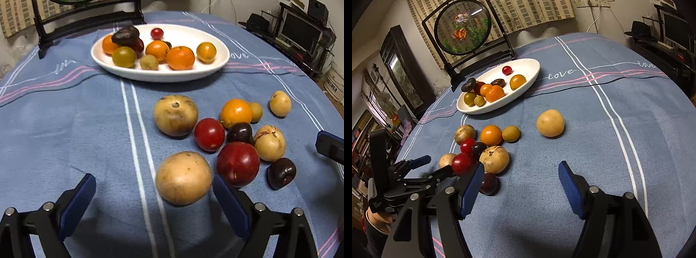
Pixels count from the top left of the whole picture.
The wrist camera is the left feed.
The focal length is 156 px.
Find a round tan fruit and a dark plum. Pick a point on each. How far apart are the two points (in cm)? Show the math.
Round tan fruit: pixel (183, 177), depth ≈ 10.4 cm
Dark plum: pixel (281, 173), depth ≈ 10.5 cm
Offset in the image plane ≈ 9.9 cm
Depth offset = 10.5 − 10.4 = 0.1 cm
Straight-line distance = √(offset in the image plane² + depth offset²) = √(9.9² + 0.1²) = 9.9 cm
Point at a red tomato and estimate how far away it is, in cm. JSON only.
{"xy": [210, 134], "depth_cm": 13.2}
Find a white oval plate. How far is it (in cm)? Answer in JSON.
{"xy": [161, 77], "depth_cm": 18.4}
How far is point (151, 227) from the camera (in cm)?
10.5
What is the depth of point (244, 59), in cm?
27.5
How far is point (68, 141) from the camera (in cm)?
15.5
